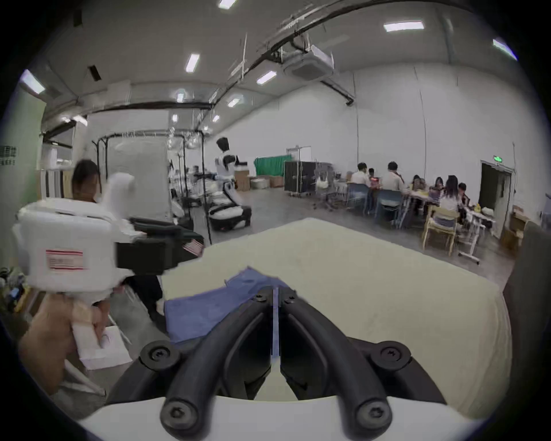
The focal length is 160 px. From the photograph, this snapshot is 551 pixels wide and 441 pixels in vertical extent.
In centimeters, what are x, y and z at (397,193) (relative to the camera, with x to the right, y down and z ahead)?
(212.3, -46.7, 230.0)

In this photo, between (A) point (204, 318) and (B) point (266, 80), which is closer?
(A) point (204, 318)

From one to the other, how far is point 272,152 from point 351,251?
30.991ft

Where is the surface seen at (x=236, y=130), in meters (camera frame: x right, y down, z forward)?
(-2.584, -5.942, 9.511)

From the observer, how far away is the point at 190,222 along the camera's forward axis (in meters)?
2.211

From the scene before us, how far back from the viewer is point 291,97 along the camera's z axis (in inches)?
284.05

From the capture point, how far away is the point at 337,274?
2.591 feet

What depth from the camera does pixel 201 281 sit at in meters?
0.727

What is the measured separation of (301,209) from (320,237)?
2.938m

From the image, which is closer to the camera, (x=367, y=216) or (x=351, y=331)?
(x=351, y=331)

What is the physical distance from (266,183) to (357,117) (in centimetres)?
514.2

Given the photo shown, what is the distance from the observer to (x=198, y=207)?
4.552 metres

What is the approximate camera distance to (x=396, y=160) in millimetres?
4342

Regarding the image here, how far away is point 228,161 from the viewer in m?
2.351

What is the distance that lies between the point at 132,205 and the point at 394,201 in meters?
3.810

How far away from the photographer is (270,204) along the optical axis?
474.1cm

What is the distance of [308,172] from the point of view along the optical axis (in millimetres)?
5659

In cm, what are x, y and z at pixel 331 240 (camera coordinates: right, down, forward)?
(43.6, 14.9, 120.5)

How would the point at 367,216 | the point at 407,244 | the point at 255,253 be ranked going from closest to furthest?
1. the point at 255,253
2. the point at 407,244
3. the point at 367,216

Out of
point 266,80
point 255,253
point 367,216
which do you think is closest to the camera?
point 255,253

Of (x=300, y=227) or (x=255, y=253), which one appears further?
(x=300, y=227)

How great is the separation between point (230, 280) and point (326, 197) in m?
3.716

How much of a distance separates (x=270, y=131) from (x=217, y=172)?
26.247 ft
